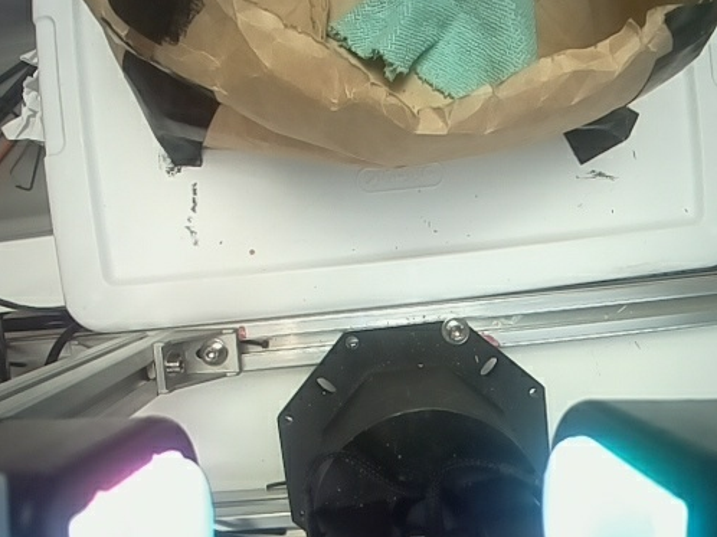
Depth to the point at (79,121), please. In camera coordinates, the point at (79,121) has a depth of 0.30 meters.
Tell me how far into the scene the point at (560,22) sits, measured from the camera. The camera is separated from the point at (560,22) by 0.27 meters.
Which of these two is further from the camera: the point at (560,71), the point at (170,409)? Of the point at (560,71) and the point at (170,409), the one with the larger depth is the point at (170,409).
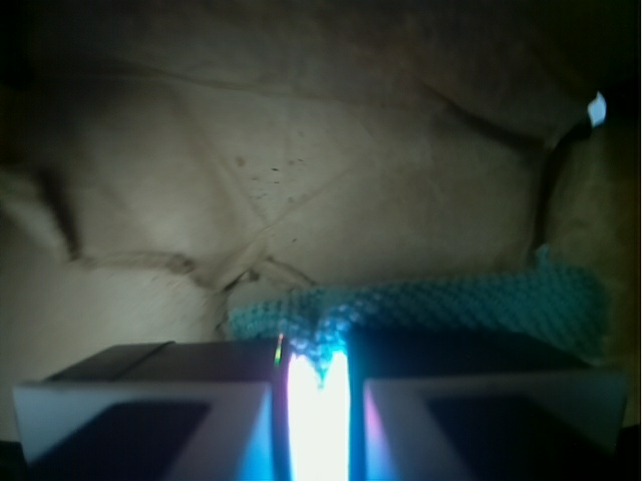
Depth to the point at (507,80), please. In camera coordinates, the point at (507,80) has a depth of 0.07 meters.
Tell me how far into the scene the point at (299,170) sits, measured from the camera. The camera is separated from the point at (299,170) by 0.09 meters.
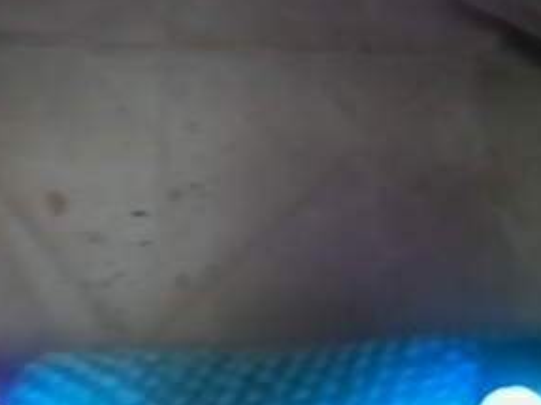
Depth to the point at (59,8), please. In camera coordinates, the point at (59,8) has a depth of 0.08 meters.
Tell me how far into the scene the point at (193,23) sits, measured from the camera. The camera is separated from the point at (193,23) by 0.08 meters.
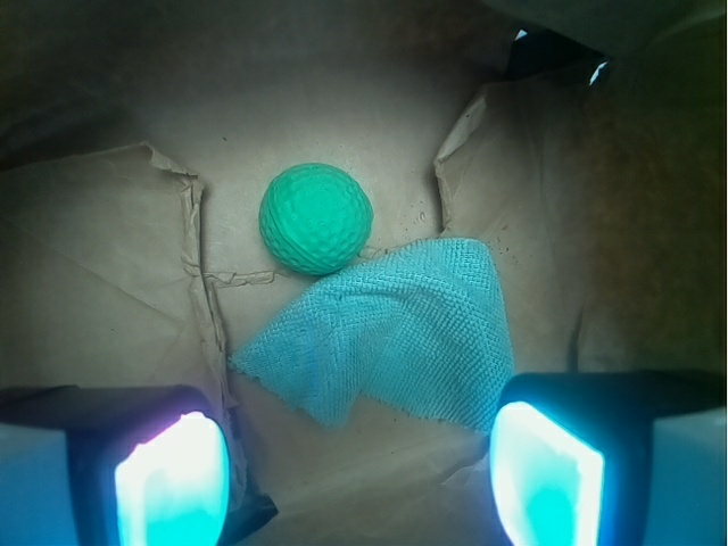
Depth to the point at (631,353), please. In camera coordinates, the point at (631,353) has a depth of 0.15 meters.
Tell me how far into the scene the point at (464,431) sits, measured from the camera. The camera is separated from the point at (464,431) by 0.17 meters.
